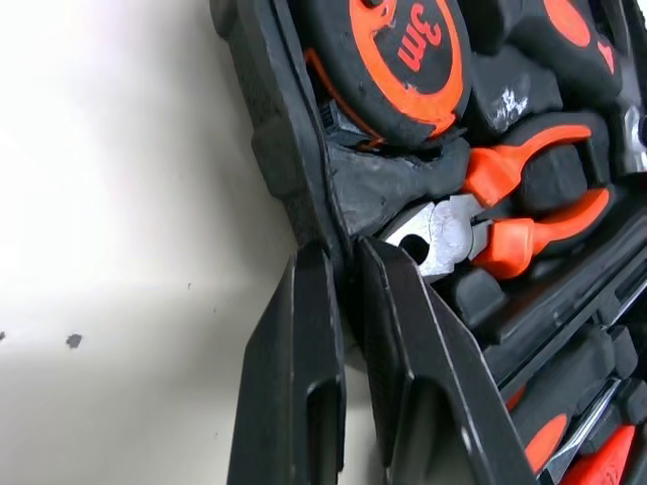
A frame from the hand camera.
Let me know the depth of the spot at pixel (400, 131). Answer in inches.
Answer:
4.1 in
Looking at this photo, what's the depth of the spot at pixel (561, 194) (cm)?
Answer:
15.4 cm
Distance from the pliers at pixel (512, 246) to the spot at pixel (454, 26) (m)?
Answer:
0.070 m
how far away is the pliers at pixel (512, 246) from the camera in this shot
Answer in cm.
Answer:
13.1 cm
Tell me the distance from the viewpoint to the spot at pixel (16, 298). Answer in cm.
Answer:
8.1 cm
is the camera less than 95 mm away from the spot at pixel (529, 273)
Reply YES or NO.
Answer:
NO
